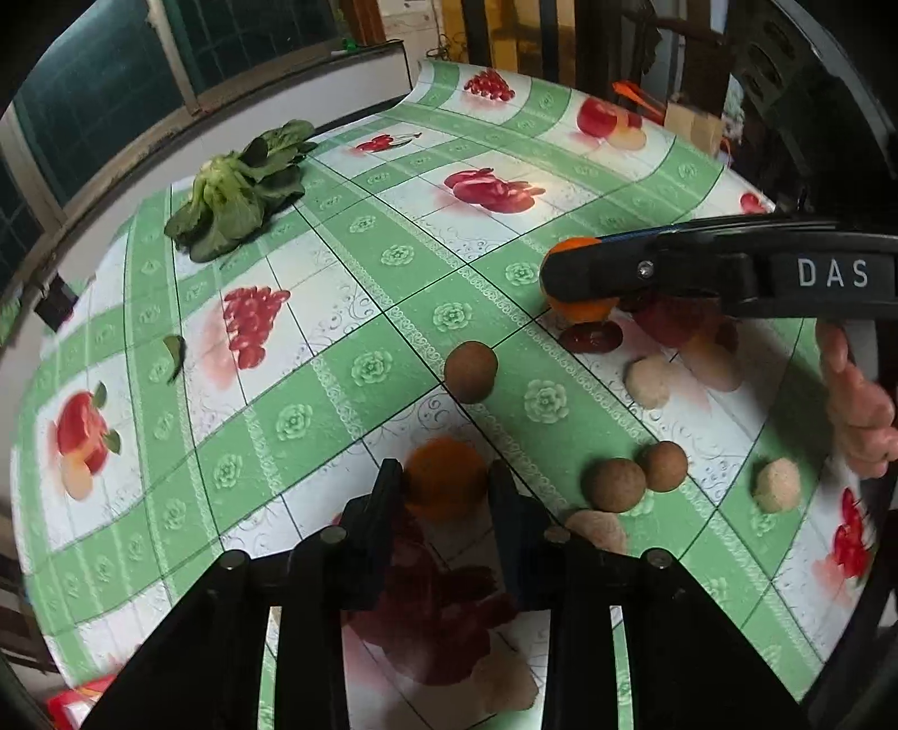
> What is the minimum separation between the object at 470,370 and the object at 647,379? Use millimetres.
60
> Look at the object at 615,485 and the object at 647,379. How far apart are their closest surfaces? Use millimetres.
34
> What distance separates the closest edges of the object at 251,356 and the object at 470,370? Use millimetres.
114
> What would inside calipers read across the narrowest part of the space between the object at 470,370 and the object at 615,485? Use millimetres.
52
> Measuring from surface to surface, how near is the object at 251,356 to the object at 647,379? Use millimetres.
194
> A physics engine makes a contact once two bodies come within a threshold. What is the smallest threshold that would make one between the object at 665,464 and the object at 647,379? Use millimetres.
23
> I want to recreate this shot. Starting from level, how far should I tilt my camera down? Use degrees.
57
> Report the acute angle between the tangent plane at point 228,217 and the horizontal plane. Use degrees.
40
